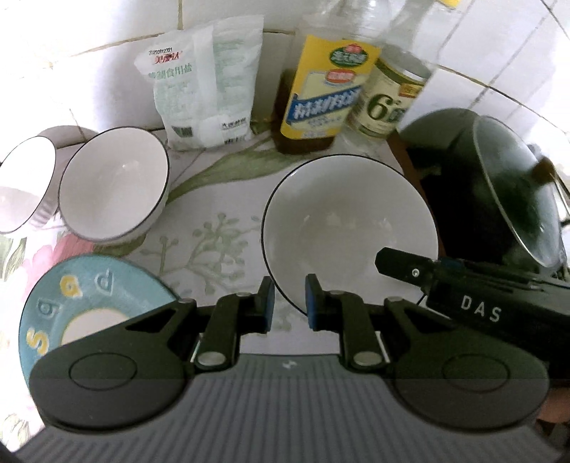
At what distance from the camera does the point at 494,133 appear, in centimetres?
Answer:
It's about 31.6 cm away.
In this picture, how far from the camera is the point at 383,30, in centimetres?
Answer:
18.4 cm from the camera.
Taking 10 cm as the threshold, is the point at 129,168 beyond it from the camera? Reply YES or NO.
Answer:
YES.
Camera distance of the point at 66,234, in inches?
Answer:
About 8.9 in.
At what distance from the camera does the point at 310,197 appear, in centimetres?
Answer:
It's about 19.1 cm away.
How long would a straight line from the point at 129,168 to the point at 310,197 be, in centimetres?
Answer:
That's roughly 18.9 cm.
